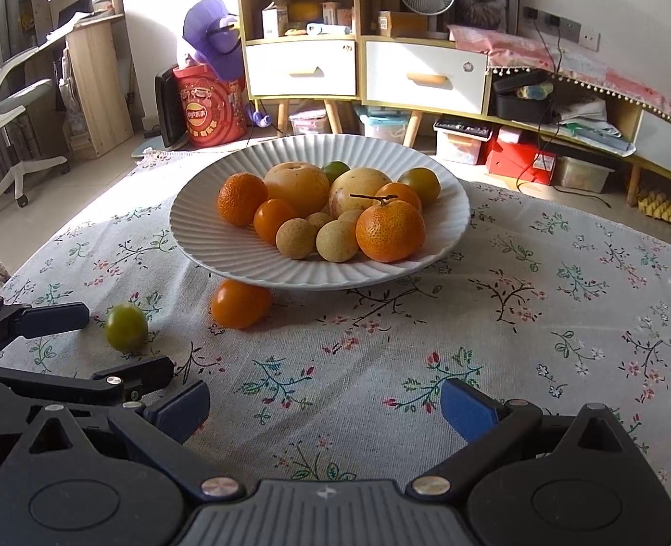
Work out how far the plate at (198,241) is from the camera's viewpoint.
21.1 cm
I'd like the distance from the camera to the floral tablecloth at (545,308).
20.4 cm
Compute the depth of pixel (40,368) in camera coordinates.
16.8 cm
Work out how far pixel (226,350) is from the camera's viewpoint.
18.9 cm
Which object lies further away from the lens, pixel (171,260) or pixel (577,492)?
pixel (171,260)
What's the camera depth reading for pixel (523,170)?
101.1 cm
